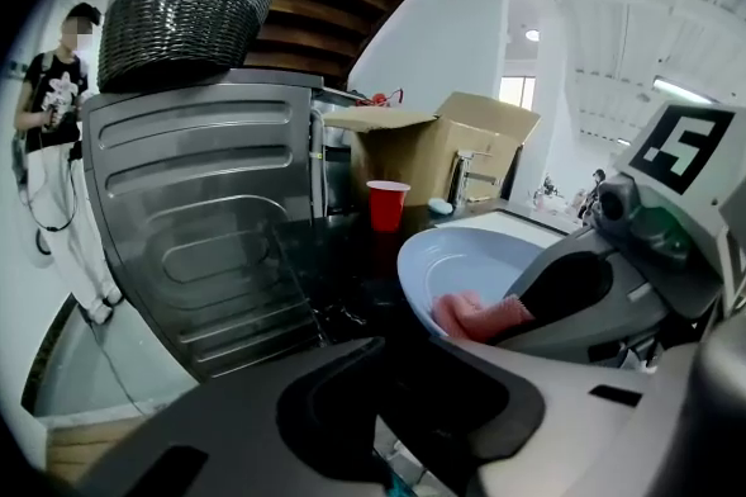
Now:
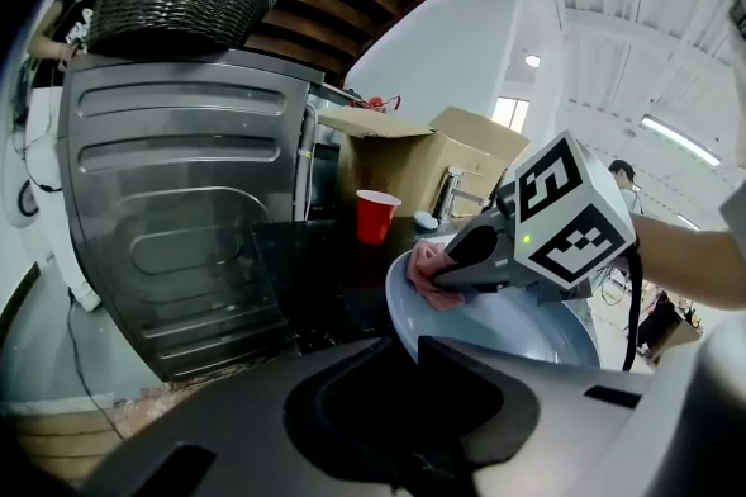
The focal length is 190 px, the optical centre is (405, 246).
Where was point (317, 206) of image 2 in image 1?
[336, 208]
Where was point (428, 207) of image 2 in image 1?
[442, 193]
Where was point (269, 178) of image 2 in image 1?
[284, 182]
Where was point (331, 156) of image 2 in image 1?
[343, 157]
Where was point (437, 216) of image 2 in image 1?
[452, 201]
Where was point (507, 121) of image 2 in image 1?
[517, 99]
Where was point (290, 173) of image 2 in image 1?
[305, 175]
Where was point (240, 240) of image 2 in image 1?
[264, 243]
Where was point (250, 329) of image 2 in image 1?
[282, 327]
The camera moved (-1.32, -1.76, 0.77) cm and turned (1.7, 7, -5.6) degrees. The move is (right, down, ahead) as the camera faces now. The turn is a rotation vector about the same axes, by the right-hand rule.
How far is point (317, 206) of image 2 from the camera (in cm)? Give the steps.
Same point in image 1: (336, 208)
Lens distortion: small
With the camera's turn undone = (336, 208) rotated by (-1.7, -7, 5.6) degrees = (313, 204)
Parallax in x = 313 - 317 = -4 px, too small to triangulate
Estimated depth ≈ 132.8 cm
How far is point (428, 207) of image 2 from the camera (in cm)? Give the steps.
Same point in image 1: (442, 193)
Lens distortion: small
With the camera's turn undone = (442, 193) rotated by (-1.7, -7, 5.6) degrees = (423, 203)
Parallax in x = 423 - 428 = -5 px, too small to triangulate
Estimated depth ≈ 60.8 cm
